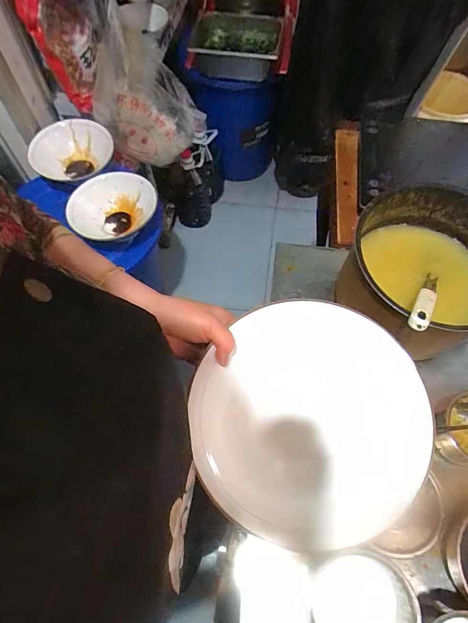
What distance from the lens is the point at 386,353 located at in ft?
1.247

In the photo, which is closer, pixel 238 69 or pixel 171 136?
pixel 171 136

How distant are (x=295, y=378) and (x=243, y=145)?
4.620ft

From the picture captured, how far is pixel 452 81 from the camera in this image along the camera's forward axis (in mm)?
1375

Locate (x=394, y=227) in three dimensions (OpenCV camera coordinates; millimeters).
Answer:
(251, -126, 577)

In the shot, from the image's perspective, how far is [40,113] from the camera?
3.787 feet

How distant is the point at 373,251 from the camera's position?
1.892 feet

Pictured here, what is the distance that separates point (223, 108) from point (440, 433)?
1.399m

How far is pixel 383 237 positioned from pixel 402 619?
49.6 centimetres

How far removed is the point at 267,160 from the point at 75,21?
0.817 metres

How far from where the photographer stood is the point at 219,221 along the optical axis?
5.781 feet

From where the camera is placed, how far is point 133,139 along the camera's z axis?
114.1cm

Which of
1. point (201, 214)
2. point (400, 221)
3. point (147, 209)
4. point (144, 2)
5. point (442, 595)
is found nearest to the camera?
point (442, 595)

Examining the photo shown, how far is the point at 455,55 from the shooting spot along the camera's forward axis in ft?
4.345

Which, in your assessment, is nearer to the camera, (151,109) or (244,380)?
(244,380)

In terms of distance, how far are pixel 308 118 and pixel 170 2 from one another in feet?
1.879

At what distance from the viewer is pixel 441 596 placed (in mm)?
398

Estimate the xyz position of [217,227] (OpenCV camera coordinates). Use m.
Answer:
(-0.076, -0.381, 1.767)

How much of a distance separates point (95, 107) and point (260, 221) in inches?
31.90

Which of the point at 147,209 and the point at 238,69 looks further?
the point at 238,69

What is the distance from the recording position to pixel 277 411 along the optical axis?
0.404 metres

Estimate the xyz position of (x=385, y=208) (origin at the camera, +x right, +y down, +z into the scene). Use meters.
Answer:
(0.220, -0.145, 0.540)

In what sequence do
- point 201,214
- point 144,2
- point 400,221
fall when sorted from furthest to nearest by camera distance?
point 201,214, point 144,2, point 400,221
